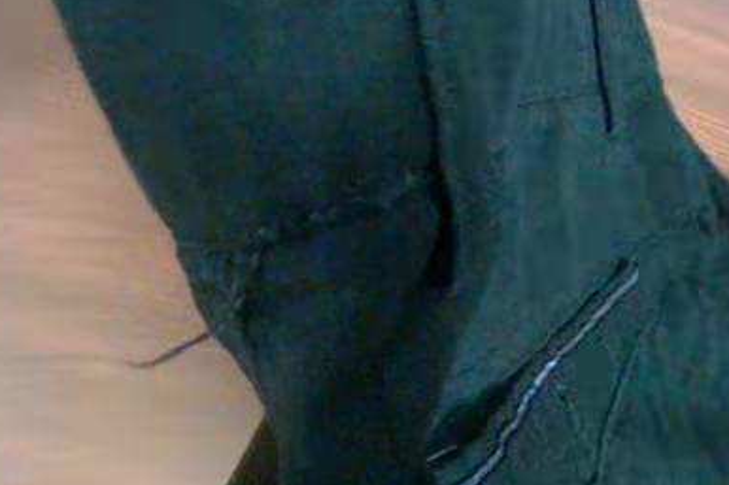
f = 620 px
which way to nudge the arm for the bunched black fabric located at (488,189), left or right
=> Right.
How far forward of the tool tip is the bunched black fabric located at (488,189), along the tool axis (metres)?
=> 0.141 metres.
